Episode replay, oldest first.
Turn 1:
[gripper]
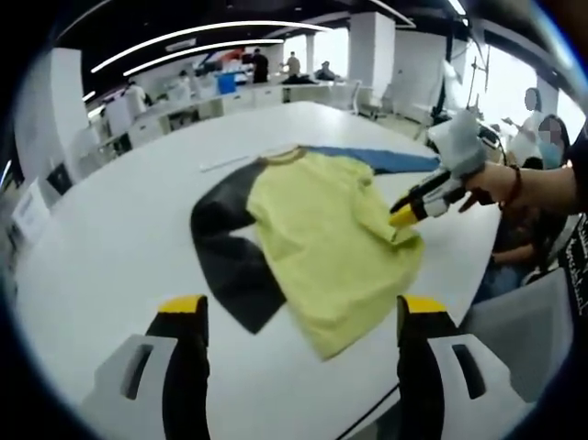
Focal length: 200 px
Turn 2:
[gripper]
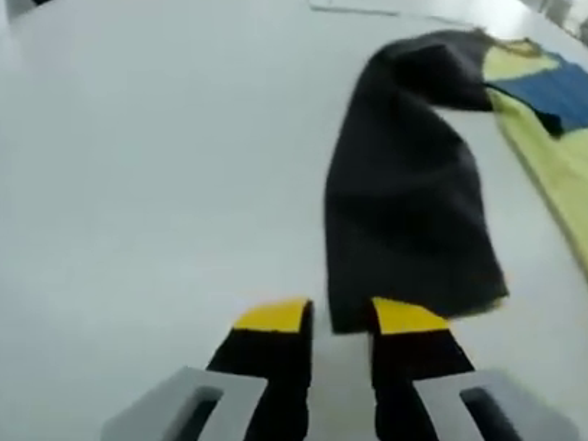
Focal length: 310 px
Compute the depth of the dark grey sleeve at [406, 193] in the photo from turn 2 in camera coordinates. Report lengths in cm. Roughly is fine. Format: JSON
{"result_cm": 16}
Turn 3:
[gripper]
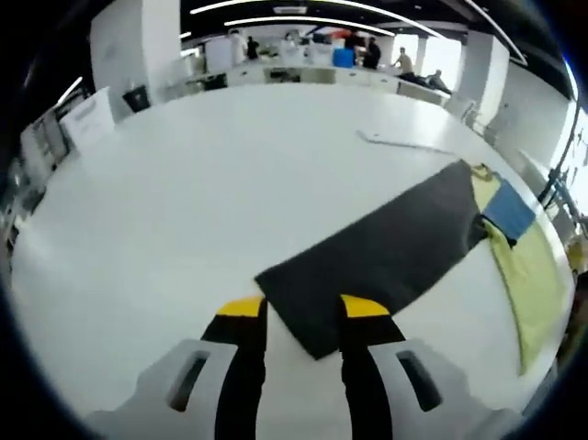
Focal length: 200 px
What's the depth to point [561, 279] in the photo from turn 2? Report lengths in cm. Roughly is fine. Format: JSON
{"result_cm": 12}
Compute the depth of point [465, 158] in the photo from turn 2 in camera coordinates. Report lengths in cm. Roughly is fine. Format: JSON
{"result_cm": 16}
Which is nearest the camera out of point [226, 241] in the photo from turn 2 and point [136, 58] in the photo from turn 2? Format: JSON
{"result": "point [226, 241] in the photo from turn 2"}
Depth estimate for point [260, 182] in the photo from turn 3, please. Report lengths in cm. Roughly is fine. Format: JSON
{"result_cm": 24}
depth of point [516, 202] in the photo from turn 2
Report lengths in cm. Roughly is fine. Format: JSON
{"result_cm": 15}
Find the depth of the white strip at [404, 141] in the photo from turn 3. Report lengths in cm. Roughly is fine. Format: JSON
{"result_cm": 35}
